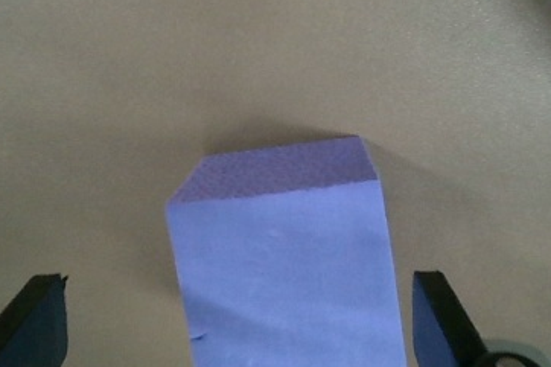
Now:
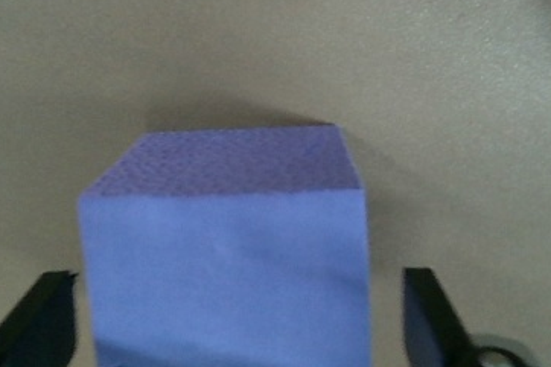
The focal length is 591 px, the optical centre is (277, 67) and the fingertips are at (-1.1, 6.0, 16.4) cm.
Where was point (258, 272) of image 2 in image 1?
[305, 251]
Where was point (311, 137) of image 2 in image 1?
[338, 147]
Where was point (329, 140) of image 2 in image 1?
[353, 148]
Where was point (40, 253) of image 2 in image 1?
[142, 253]
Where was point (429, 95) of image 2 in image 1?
[434, 104]
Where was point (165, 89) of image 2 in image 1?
[217, 118]
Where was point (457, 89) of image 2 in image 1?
[456, 96]
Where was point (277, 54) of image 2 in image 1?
[305, 82]
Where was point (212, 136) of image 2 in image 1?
[259, 153]
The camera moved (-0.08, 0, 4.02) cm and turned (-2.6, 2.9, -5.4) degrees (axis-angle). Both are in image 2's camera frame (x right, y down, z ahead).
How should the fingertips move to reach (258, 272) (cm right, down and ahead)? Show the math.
In image 1: (305, 251)
Lens distortion: small
Corrected for the turn = (305, 251) rotated by (2.6, -2.9, 5.4) degrees = (259, 222)
Disparity in y = 222 - 272 = -50 px
Pixels from centre = 222 - 67 = 155 px
Depth = (focal length * move down - pixels from centre * move ahead) / disparity = (591 * 0 - 155 * 4.02) / (-50) = (0 - 623.1) / (-50) = -623.1 / (-50) = 12.5 cm
Right of the camera = (x - centre x) * depth / focal length = (258 - 277) * 12.5 / 591 = -0.4 cm
Down from the camera = (y - centre y) * depth / focal length = (272 - 67) * 12.5 / 591 = 4.3 cm
Offset = (right, down, depth) - fingertips = (-0.4, 4.3, 12.5) - (-1.1, 6.0, 16.4) = (0.7, -1.7, -3.9) cm
Between the fingers? no
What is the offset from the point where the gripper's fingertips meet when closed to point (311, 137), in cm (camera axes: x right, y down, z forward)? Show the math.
In image 1: (338, 147)
Lens distortion: small, but the point shifts too little to triangulate reliably
Depth ~ 16.3 cm
Right of the camera = (x - centre x) * depth / focal length = (311 - 277) * 16.3 / 591 = 0.9 cm
Down from the camera = (y - centre y) * depth / focal length = (137 - 67) * 16.3 / 591 = 1.9 cm
Offset = (right, down, depth) - fingertips = (0.9, 1.9, 16.3) - (-1.1, 6.0, 16.4) = (2.0, -4.1, -0.1) cm
Between the fingers? no
